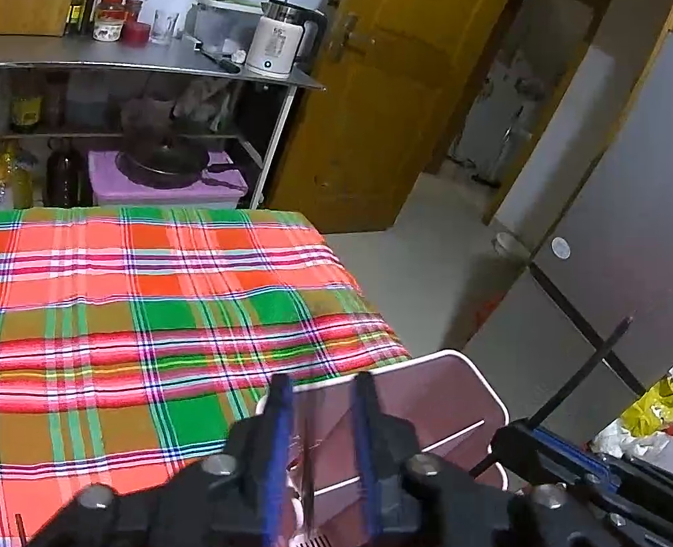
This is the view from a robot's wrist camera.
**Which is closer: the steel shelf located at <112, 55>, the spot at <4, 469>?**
spot at <4, 469>

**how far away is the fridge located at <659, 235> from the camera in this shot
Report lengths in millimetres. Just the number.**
736

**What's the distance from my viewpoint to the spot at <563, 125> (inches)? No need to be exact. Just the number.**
92

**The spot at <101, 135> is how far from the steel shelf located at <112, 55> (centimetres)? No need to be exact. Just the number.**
35

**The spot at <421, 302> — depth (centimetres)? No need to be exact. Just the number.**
181

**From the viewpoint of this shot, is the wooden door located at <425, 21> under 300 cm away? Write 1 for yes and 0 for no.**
1

